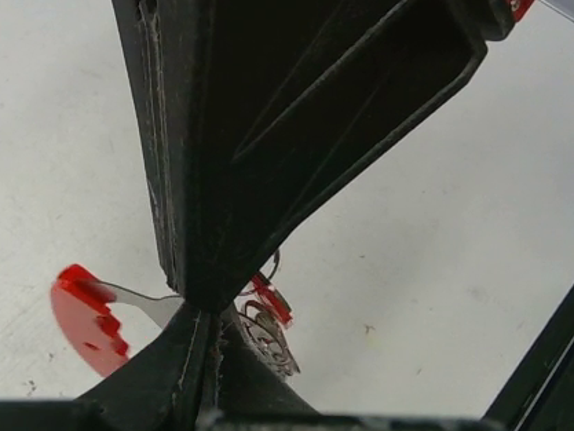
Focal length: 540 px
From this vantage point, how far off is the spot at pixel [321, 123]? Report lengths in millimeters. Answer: 106 millimetres from the camera.
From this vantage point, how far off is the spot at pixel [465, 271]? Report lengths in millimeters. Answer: 471 millimetres from the camera.
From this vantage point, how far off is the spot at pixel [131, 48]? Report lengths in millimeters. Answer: 111 millimetres from the camera.
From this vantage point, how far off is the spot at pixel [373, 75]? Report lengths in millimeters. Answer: 106 millimetres from the camera.
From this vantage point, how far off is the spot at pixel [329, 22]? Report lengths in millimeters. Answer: 95 millimetres from the camera.
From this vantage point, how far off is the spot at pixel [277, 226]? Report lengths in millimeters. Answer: 116 millimetres from the camera.
